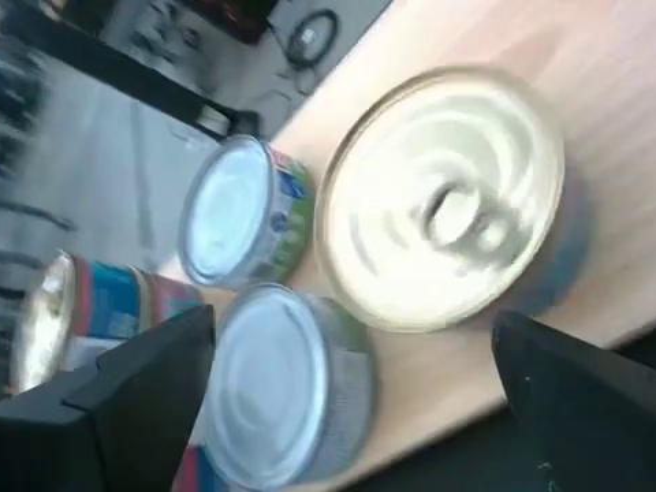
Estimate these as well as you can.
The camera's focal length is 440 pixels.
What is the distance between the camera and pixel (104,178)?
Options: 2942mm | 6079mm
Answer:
2942mm
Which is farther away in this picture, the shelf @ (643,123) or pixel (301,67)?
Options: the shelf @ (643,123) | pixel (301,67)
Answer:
pixel (301,67)
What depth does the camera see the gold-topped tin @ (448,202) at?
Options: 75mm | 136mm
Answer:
136mm
